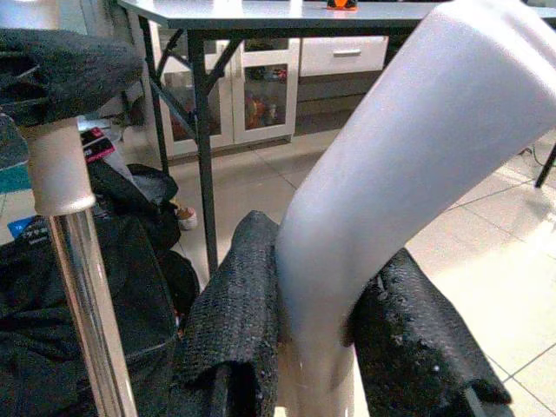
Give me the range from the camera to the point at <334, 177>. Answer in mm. 63 mm.
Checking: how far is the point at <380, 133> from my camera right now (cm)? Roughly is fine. 6 cm.
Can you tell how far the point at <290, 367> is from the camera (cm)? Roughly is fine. 8 cm.
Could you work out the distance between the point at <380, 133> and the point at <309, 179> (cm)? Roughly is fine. 2 cm.
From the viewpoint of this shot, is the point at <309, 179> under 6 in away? Yes.
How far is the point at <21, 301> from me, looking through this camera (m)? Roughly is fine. 0.61 m.
